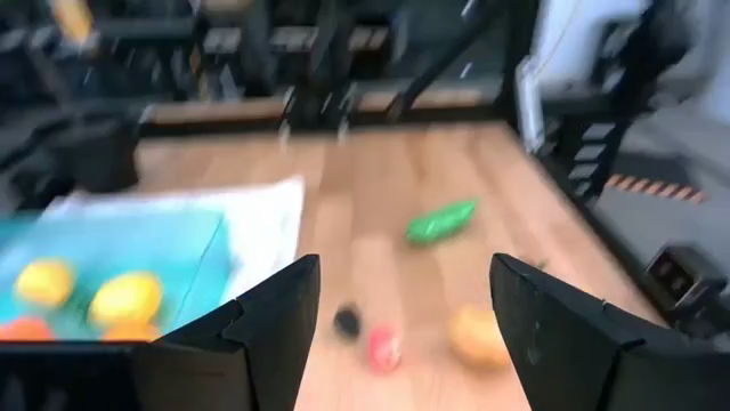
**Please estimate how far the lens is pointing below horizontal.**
About 36 degrees.

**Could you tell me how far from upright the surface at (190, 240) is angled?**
About 4 degrees.

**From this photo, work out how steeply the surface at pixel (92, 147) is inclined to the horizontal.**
About 84 degrees.

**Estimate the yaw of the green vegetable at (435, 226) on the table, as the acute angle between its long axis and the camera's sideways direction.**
About 24 degrees.

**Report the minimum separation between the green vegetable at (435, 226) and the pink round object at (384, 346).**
About 13 centimetres.

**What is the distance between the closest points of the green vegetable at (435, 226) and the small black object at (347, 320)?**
About 12 centimetres.

